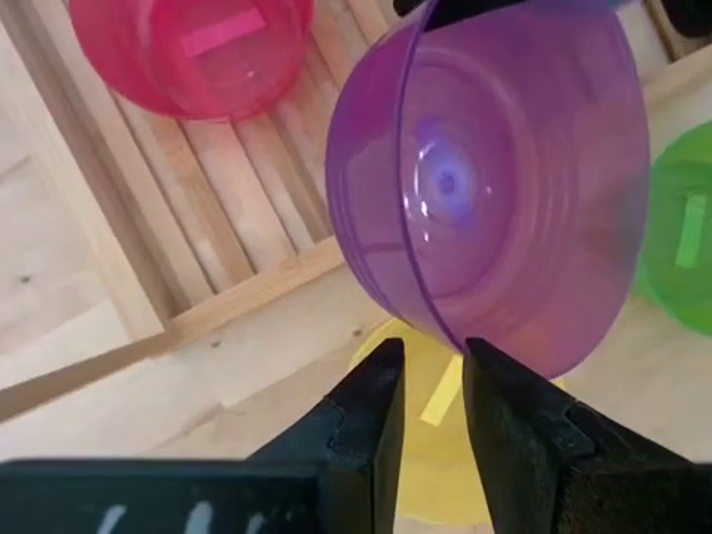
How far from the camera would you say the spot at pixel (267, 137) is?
about 0.288 m
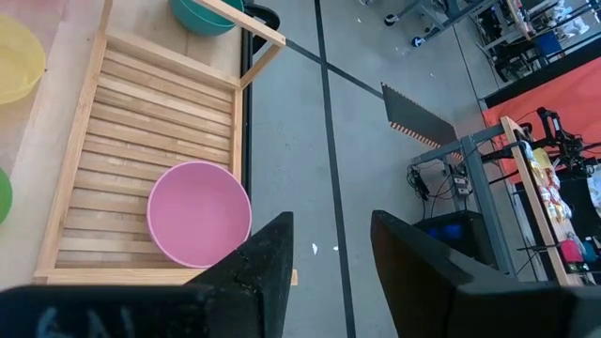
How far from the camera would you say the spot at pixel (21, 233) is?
about 0.350 m
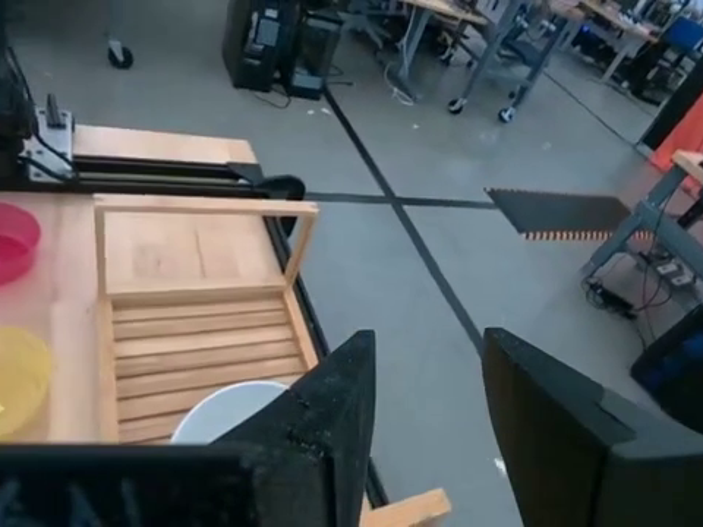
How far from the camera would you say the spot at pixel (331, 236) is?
about 2.256 m
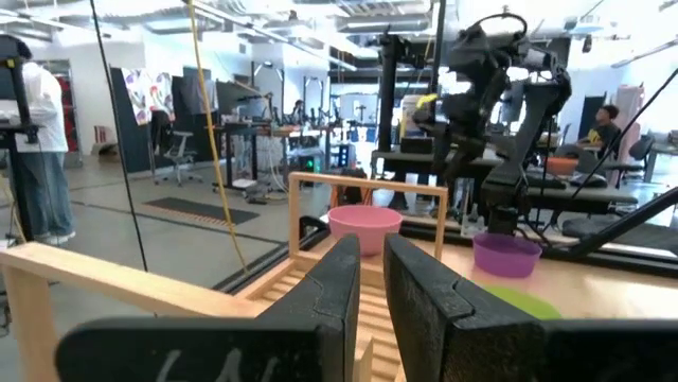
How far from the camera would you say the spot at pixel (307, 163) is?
about 4.502 m
